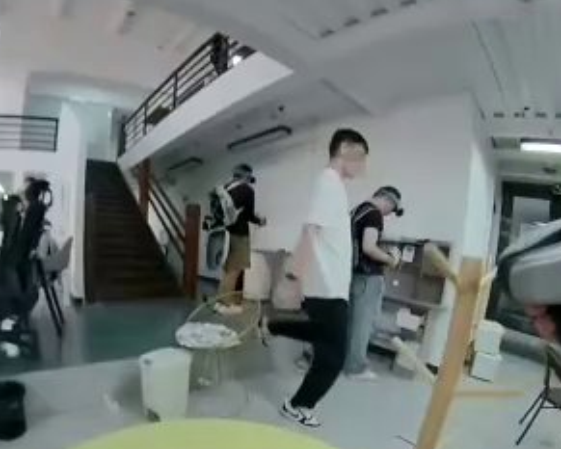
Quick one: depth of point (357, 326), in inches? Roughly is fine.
96
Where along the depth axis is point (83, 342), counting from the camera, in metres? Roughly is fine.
1.72
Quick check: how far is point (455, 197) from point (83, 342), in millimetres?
3625
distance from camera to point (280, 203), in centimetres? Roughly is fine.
438
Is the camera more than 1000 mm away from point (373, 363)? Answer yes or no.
Yes
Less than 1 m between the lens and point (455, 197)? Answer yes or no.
No
